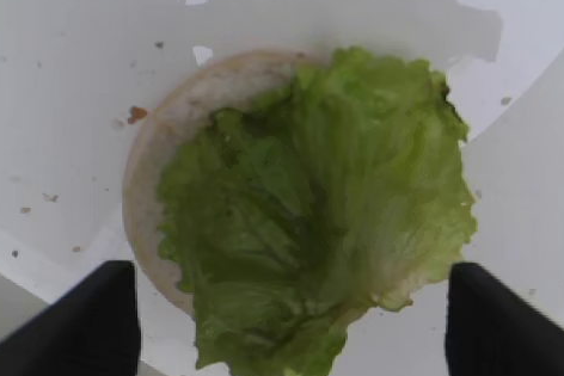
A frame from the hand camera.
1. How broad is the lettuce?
Approx. 8.8 centimetres.
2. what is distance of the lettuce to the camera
Approx. 14.1 centimetres.
